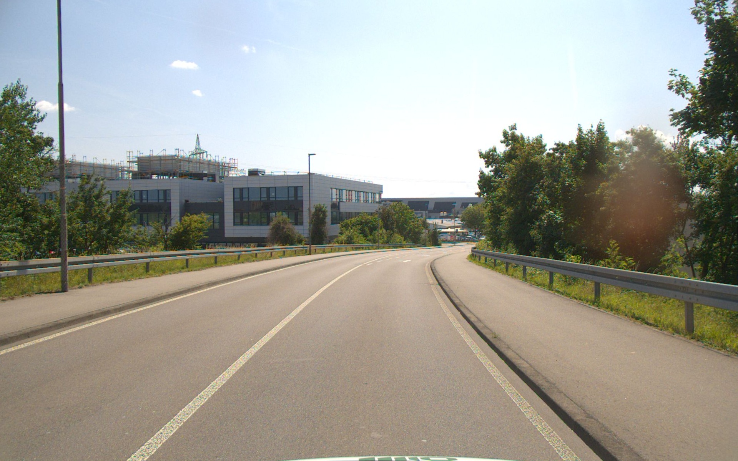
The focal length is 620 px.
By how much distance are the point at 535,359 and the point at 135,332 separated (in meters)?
5.86

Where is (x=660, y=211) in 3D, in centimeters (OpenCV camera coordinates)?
(923, -48, 2010)

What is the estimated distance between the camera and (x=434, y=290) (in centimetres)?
1756

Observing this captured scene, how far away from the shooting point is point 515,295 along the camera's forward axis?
1459 cm

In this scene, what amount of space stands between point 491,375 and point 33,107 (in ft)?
51.2

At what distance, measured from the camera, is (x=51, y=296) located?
13.7m

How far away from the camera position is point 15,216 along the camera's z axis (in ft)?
55.3

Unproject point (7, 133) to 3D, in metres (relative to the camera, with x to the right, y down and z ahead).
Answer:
(-9.24, -2.24, 15.61)

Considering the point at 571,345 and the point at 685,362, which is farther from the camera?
the point at 571,345

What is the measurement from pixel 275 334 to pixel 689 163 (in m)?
18.7

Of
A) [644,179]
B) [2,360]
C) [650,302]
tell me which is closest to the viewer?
[2,360]

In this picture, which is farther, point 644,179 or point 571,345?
point 644,179

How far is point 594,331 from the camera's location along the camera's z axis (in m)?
8.98

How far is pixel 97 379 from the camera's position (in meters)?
6.37

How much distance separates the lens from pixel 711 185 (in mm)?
20943

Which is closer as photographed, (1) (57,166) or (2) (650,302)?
(2) (650,302)

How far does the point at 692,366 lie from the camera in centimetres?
661

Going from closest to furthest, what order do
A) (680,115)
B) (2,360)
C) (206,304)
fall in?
(2,360)
(206,304)
(680,115)

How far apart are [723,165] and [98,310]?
19.0 m

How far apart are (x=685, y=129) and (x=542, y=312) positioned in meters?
6.37

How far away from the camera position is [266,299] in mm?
14401

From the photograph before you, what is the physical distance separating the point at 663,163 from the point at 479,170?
30.5 meters

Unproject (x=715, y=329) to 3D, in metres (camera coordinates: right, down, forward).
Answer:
(4.60, 1.32, 8.38)
